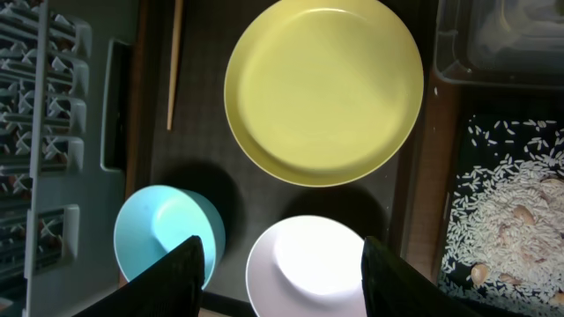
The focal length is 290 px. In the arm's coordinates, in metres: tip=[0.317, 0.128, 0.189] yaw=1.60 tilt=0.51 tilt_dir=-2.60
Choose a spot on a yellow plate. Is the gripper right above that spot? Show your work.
Yellow plate: at (323, 77)
Where the gripper would land: (332, 195)
Gap right in the picture ≈ -0.009 m
Gap up in the picture ≈ 0.115 m
Picture right, in the arm's axes = (cos(yaw), sin(yaw)) = (cos(1.60), sin(1.60)) = (-0.029, 1.000)
Picture up, in the arm's axes = (-sin(yaw), cos(yaw)) = (-1.000, -0.029)
Move = gap right · picture right + gap up · picture up = -0.009 · (-0.029, 1.000) + 0.115 · (-1.000, -0.029) = (-0.115, -0.012) m
Goal = tip + move = (0.317, 0.128) + (-0.115, -0.012) = (0.202, 0.116) m
Length of the move = √((-0.115)² + (-0.012)²) = 0.116 m
Lined up (within 0.02 m)? 0.116 ≥ 0.02, so no
